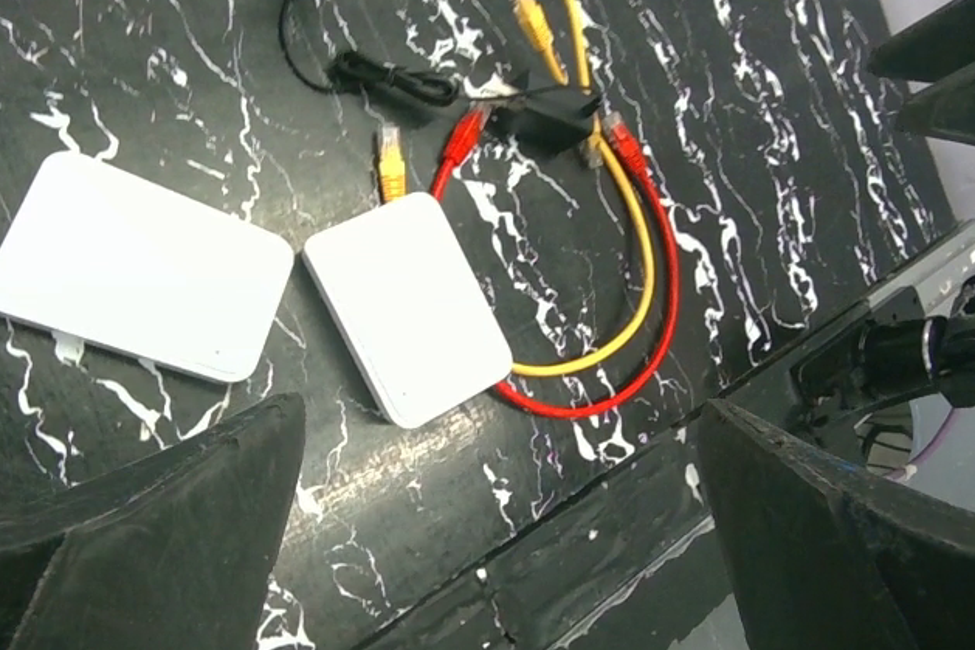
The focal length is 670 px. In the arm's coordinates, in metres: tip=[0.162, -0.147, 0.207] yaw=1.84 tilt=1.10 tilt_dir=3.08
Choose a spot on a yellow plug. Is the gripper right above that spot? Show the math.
Yellow plug: pixel (391, 168)
Going straight down, the gripper lands at: (278, 412)
Gap right in the image ≈ 0.049 m
Gap up in the image ≈ 0.126 m
Image right, in the arm's axes = (cos(yaw), sin(yaw)) = (cos(1.84), sin(1.84)) = (-0.266, 0.964)
Image up, in the arm's axes = (-sin(yaw), cos(yaw)) = (-0.964, -0.266)
Move = gap right × image right + gap up × image up = 0.049 × (-0.266, 0.964) + 0.126 × (-0.964, -0.266) = (-0.134, 0.014) m
Goal = tip + move = (0.162, -0.147) + (-0.134, 0.014) = (0.028, -0.133) m
Length of the move = √((-0.134)² + 0.014²) = 0.135 m
Lined up (within 0.02 m)? 0.135 ≥ 0.02, so no
